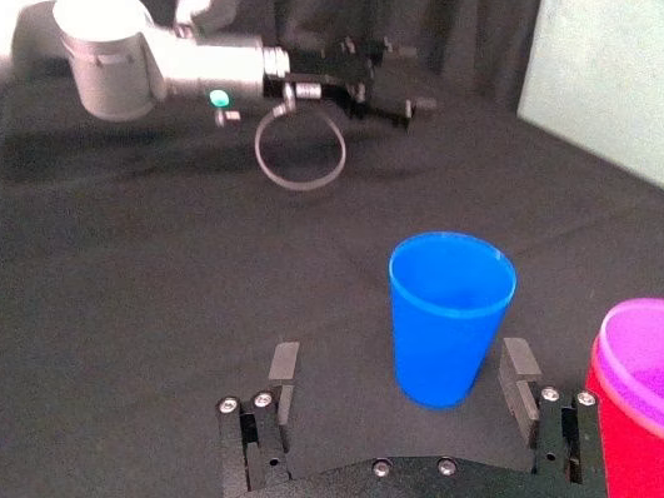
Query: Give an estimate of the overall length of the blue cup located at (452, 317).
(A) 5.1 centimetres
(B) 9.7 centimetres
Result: (B) 9.7 centimetres
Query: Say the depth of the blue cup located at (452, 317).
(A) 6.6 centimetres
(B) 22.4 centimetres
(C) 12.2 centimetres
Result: (B) 22.4 centimetres
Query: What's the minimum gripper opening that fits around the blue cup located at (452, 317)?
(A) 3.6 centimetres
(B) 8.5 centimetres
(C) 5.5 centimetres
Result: (C) 5.5 centimetres
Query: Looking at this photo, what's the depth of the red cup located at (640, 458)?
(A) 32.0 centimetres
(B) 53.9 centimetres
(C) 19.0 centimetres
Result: (C) 19.0 centimetres
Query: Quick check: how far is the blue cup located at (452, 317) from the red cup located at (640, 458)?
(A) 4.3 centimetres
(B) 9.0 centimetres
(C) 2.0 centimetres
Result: (B) 9.0 centimetres
